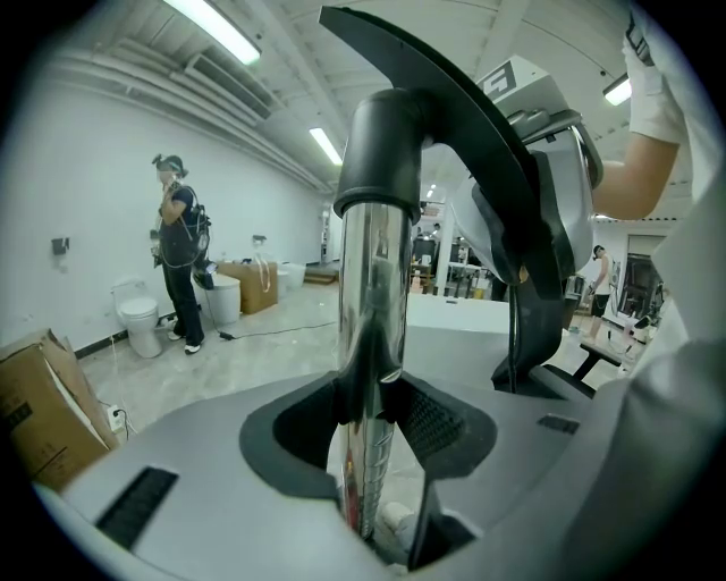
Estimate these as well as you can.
Q: How far is pixel column 334, row 247 from me, looking through this camera?
[A] 2.40 m [B] 5.06 m
A: [B]
Q: How far does pixel column 479, row 304 lie from the point of view of this shot?
[A] 4.37 m [B] 2.95 m [C] 2.00 m [D] 1.35 m
A: [D]
Q: Give me the range from the camera to pixel column 246, row 246.
[A] 4.66 m [B] 2.56 m [C] 8.47 m [D] 15.39 m
A: [B]
Q: What margin of depth does pixel column 259, row 255 have over pixel column 472, row 302?
[A] 0.49 m [B] 0.83 m [C] 1.41 m
A: [B]
Q: How far is pixel column 435, row 222 from me, looking through this camera?
[A] 2.56 m [B] 4.27 m
A: [B]
Q: Depth of pixel column 422, row 302 from the viewer?
[A] 1.27 m [B] 0.83 m
A: [A]
